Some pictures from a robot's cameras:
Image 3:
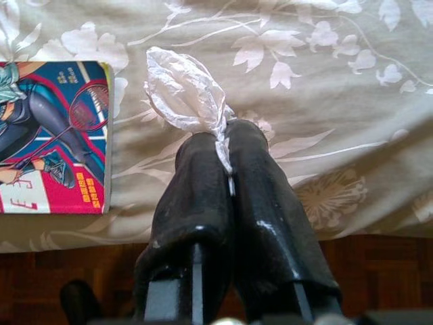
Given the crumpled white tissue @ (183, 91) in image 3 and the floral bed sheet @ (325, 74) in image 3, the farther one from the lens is the floral bed sheet.
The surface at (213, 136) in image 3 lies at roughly 8.4 centimetres from the camera.
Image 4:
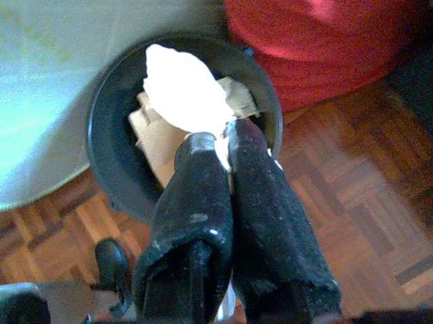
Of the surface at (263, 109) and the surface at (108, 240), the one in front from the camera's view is the surface at (263, 109).
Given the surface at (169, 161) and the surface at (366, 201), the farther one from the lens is the surface at (366, 201).
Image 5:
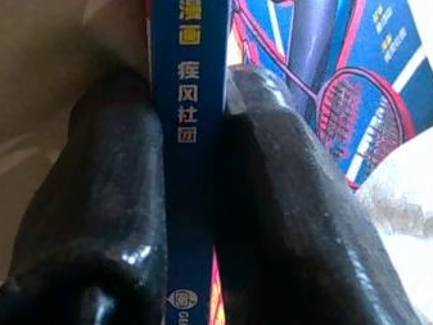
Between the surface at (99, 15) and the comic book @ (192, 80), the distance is 1.8 centimetres.
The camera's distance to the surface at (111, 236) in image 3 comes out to 28.4 centimetres.
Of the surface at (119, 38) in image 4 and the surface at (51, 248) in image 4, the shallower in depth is the surface at (119, 38) in image 4.
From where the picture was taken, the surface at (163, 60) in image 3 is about 9.4 centimetres away.
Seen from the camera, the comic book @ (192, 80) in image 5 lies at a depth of 7.7 centimetres.
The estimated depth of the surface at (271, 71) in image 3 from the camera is 27.6 centimetres.
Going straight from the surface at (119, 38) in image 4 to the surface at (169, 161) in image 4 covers 21.5 centimetres.
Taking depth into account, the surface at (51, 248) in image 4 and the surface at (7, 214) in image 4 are 16.6 centimetres apart.
